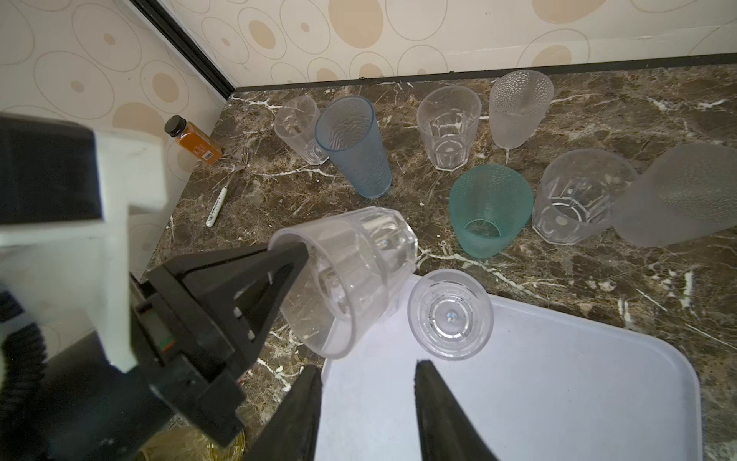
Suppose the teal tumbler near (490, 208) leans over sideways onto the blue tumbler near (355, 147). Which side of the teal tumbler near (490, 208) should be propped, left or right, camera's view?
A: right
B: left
B
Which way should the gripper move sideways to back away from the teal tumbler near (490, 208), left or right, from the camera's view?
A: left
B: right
A
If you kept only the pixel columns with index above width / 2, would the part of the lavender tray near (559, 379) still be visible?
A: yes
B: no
A
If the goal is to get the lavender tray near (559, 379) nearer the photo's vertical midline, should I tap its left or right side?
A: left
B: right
B
